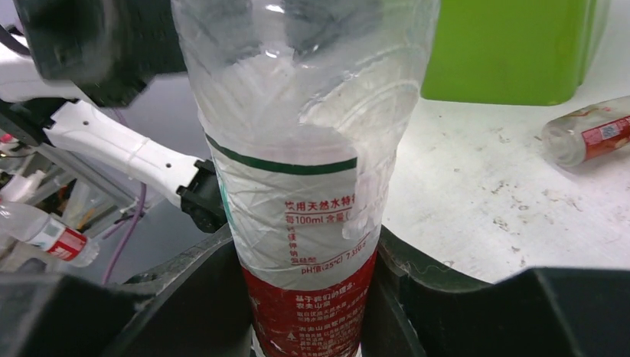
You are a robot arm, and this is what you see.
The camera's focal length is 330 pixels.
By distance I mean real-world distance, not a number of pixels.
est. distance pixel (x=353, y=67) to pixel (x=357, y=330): 8.5 centimetres
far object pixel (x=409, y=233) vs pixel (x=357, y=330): Pixel (x=409, y=233)
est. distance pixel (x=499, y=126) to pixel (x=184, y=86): 57.6 centimetres
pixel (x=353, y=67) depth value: 6.2 centimetres
